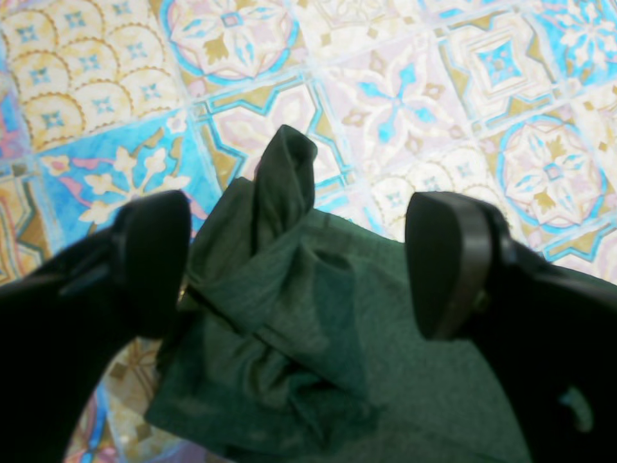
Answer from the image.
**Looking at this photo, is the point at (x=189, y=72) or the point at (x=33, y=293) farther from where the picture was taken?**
the point at (x=189, y=72)

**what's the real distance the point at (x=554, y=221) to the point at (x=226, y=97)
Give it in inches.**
about 9 inches

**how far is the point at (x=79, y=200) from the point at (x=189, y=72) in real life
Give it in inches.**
about 4 inches

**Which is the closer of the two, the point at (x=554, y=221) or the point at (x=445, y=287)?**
the point at (x=445, y=287)

